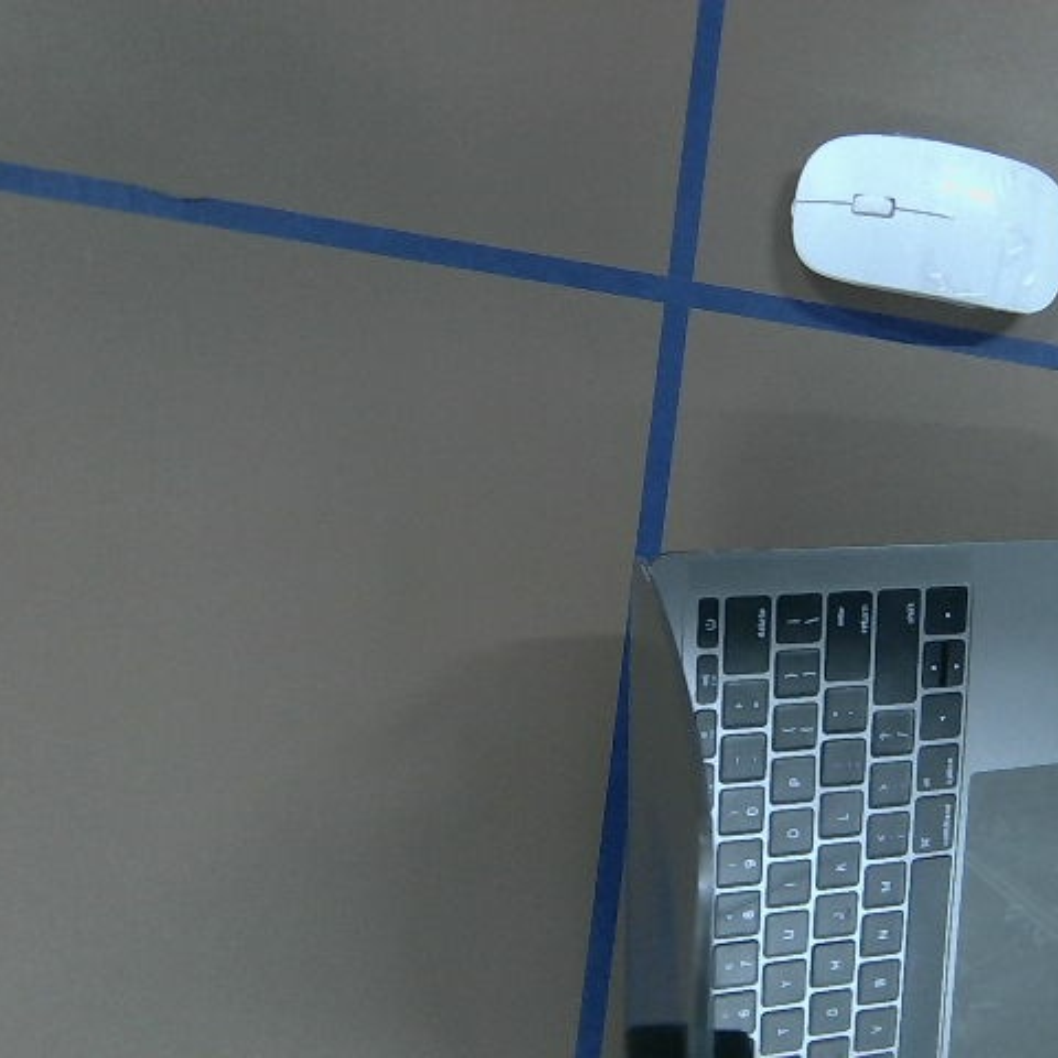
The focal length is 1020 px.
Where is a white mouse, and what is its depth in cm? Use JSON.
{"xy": [922, 219], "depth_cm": 38.3}
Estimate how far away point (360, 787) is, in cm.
37.4
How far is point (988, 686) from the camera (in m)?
0.334
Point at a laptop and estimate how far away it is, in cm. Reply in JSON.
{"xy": [898, 772], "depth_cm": 33.0}
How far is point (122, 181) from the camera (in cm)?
35.6
